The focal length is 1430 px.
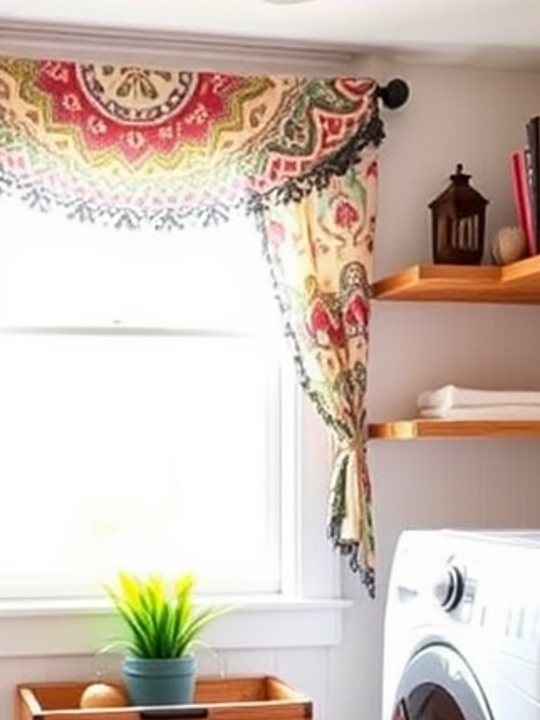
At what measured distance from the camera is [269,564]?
3203mm

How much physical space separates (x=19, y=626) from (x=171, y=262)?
33.8 inches

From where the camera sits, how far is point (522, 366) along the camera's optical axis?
3.33 metres

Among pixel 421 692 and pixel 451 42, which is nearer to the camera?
pixel 421 692

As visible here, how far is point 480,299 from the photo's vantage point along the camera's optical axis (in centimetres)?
327

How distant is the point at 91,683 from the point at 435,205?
127 cm

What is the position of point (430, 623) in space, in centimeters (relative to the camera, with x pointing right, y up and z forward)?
(30, -49, 263)

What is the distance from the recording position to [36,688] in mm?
2911

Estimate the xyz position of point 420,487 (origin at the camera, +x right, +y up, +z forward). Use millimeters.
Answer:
(340, -289, 3251)

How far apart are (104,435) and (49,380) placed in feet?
0.56

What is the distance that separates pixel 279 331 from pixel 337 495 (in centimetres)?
39

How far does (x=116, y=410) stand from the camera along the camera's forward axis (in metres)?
3.15

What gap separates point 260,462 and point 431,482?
393 millimetres

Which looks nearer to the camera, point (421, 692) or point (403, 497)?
point (421, 692)

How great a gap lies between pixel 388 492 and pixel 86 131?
102 cm

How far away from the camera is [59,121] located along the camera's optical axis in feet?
9.81

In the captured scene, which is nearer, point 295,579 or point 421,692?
point 421,692

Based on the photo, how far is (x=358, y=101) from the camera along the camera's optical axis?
315cm

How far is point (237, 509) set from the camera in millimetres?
3206

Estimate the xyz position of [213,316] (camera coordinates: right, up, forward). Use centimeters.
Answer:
(-12, 9, 320)

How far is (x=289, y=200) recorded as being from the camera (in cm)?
311
